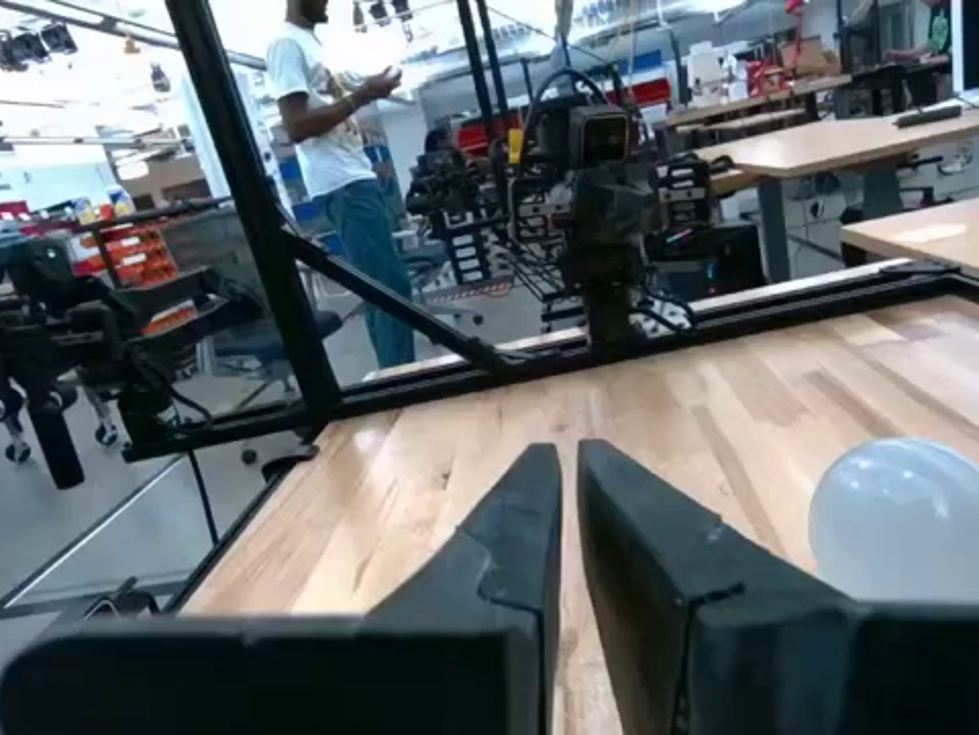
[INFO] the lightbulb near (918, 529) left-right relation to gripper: Right
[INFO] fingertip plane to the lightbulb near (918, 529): 0.134 m
